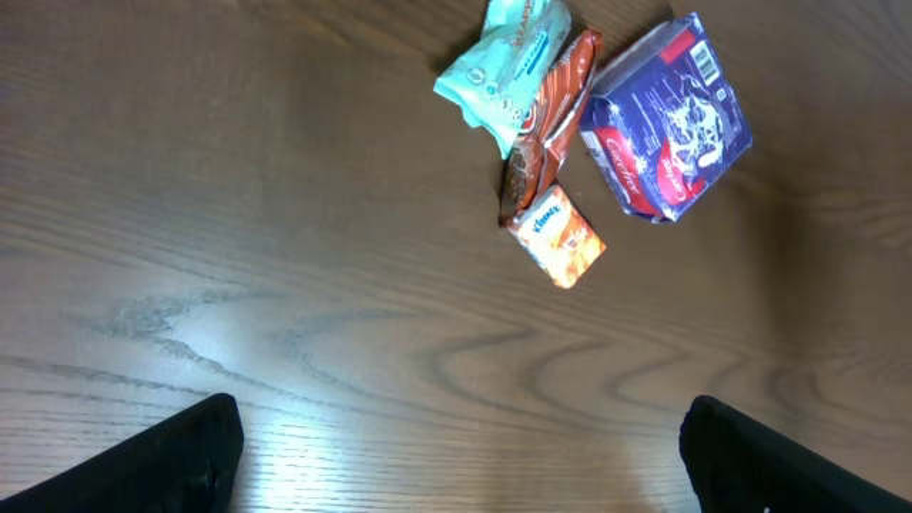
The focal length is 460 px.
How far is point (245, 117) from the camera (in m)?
0.31
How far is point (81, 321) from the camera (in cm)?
29.3
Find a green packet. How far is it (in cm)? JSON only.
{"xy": [492, 79], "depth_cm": 33.1}
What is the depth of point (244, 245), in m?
0.32
